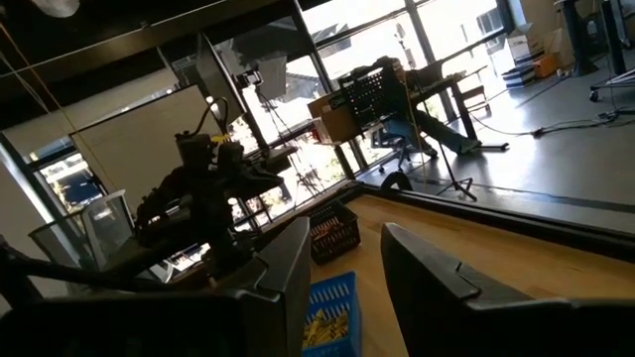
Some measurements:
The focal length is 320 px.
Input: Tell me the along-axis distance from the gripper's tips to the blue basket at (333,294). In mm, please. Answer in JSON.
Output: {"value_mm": 227}
